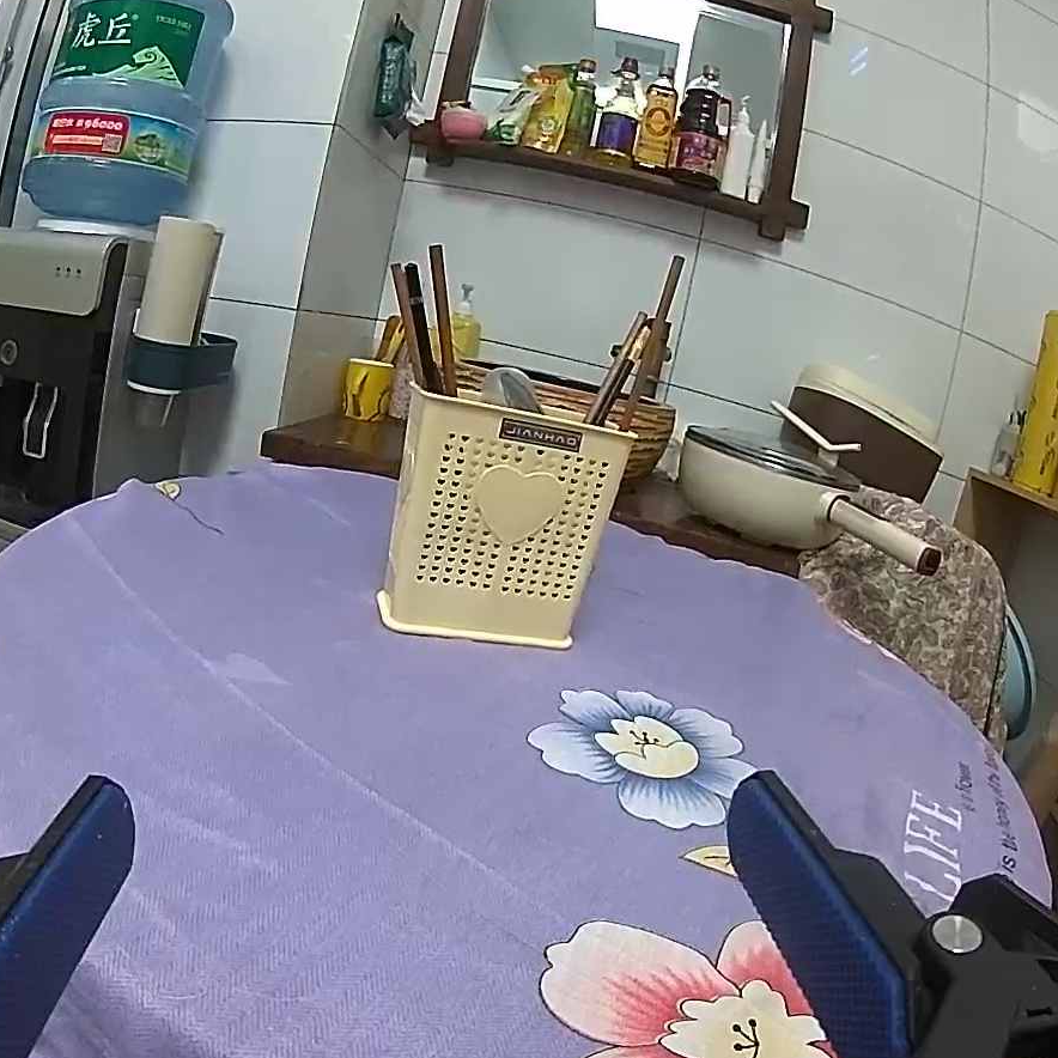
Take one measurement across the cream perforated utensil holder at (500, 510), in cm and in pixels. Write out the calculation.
True span ≈ 13.5 cm
Opposite edges: (397, 507), (596, 547)
Span in the image = √((596 - 397)² + (547 - 507)²) = 203 px
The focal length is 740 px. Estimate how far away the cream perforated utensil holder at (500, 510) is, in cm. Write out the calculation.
Depth = focal length · true span / span in the image = 740 · 13.5 / 203 = 49.2 cm
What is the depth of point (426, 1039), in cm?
19.3
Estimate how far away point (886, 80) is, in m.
1.052
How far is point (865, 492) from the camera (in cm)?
97.0
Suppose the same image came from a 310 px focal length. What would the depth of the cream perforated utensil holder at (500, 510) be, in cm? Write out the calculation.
Depth = focal length · true span / span in the image = 310 · 13.5 / 203 = 20.6 cm
